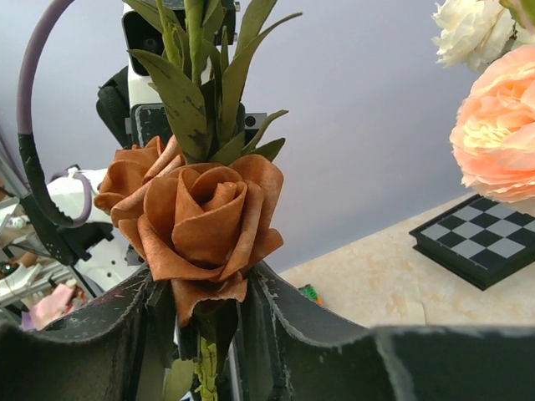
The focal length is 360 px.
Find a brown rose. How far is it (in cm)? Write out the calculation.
Location: (201, 234)
Opposite edges: (150, 270), (281, 187)
Apparent size = √((281 - 150)² + (270 - 187)²) = 155 px
Physical size ≈ 4.7 cm
Depth = focal length · physical size / apparent size = 360 · 4.7 / 155 = 10.9 cm
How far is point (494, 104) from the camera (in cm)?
16.0
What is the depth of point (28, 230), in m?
0.766
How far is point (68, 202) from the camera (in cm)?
43.6
